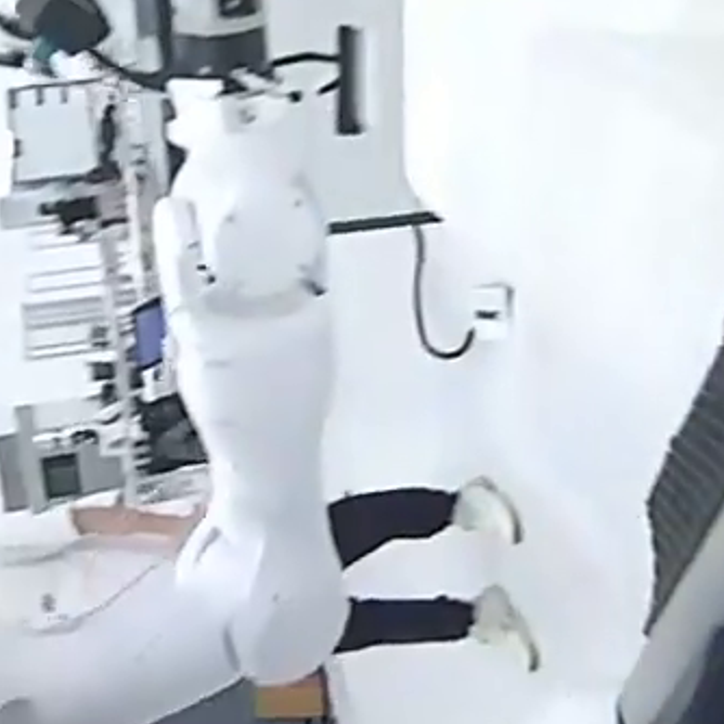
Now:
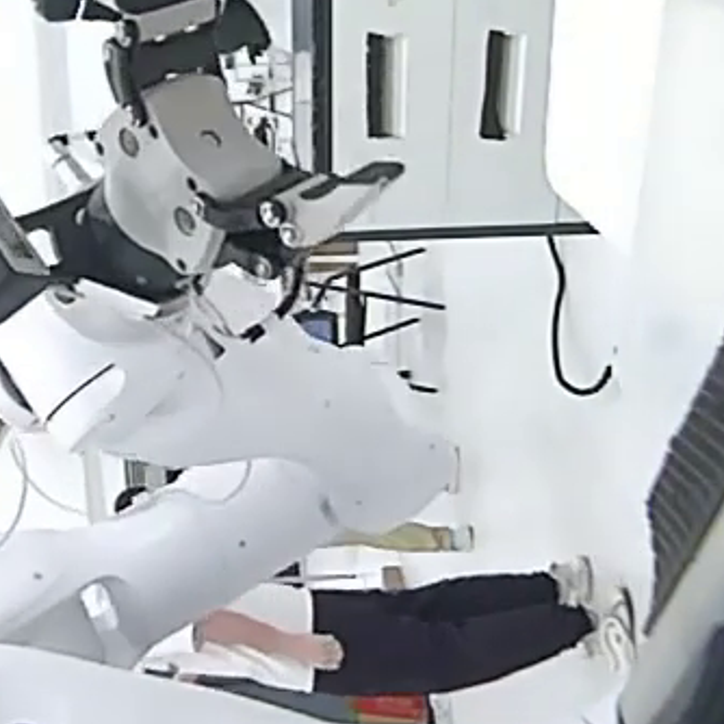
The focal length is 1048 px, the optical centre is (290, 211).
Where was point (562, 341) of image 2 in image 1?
[426, 318]
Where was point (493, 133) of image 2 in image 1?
[349, 128]
